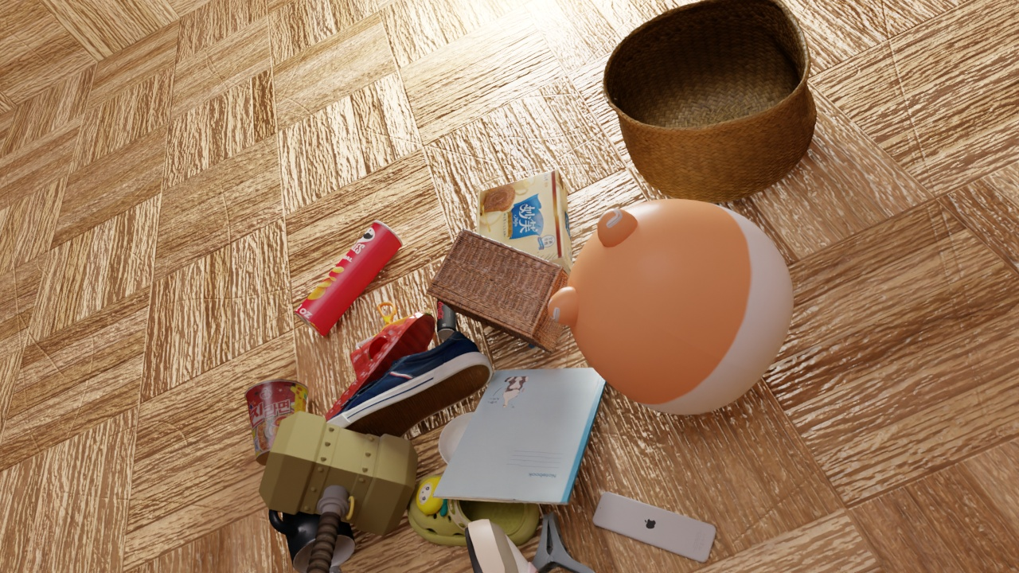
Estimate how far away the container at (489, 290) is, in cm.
108.3
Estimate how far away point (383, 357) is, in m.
1.11
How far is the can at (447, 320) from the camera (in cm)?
119.6
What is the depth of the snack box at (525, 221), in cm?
123.1
